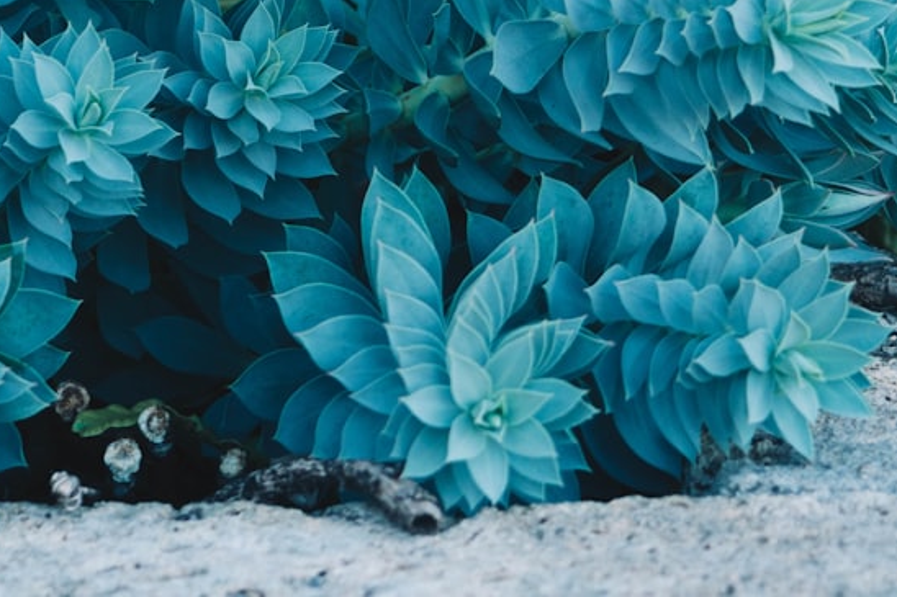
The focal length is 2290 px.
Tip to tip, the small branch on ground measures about 4.9 cm.
